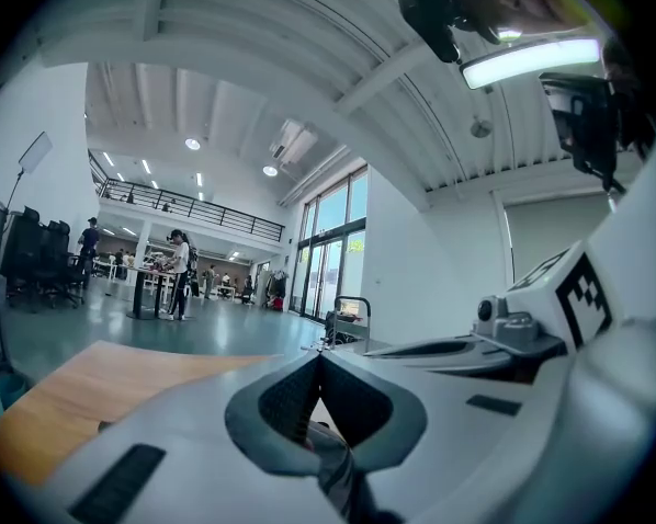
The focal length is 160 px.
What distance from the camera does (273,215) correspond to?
265.35 inches

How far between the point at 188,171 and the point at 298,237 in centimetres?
503.5

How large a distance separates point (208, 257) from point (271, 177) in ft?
15.360

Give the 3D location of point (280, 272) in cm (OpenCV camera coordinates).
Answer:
(-178.4, 38.8, 599.4)

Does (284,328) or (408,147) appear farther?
(284,328)

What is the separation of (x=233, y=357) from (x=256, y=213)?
6651 millimetres

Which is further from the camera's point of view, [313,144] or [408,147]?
[313,144]

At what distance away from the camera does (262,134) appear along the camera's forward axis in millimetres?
4415

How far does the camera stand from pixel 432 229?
2426 mm

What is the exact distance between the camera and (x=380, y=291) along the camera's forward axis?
2.981 meters

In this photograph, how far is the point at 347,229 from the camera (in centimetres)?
439.2

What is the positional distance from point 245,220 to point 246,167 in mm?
2310

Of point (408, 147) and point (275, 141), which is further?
point (275, 141)

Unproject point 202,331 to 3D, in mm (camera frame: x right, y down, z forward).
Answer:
(-2059, 1145, 2158)

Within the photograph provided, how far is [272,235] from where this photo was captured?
6537mm

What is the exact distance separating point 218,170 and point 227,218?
2045 mm

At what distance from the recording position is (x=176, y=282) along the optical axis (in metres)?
2.202

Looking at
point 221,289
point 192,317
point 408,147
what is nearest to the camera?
point 408,147

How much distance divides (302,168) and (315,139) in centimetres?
153.1

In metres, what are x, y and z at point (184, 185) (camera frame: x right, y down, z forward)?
(-5.488, -3.047, 4.798)

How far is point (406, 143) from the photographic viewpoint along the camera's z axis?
65.21 inches

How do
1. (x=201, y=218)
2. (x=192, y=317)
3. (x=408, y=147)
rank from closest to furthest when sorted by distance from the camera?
(x=408, y=147), (x=192, y=317), (x=201, y=218)

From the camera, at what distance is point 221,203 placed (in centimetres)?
560.6
